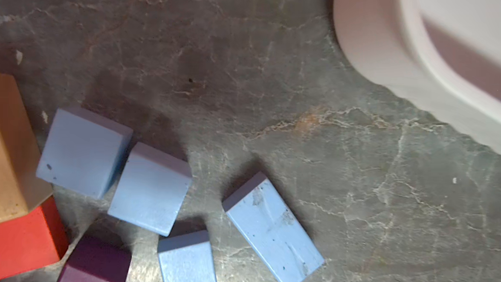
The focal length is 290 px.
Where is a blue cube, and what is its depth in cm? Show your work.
Location: (256, 209)
Edge pixels: (240, 187), (308, 275)
Size in pixels = sqrt((308 - 240)^2 + (275 - 187)^2) = 111 px
True size ≈ 6.2 cm
Distance = focal length * true size / size in pixels = 290 * 6.2 / 111 = 16.2 cm
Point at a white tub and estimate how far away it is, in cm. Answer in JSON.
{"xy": [478, 35], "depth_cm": 16.9}
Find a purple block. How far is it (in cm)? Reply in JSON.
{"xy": [94, 271], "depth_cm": 13.7}
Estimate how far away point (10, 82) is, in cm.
13.6
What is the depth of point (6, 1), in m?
0.137
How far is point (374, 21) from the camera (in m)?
0.116
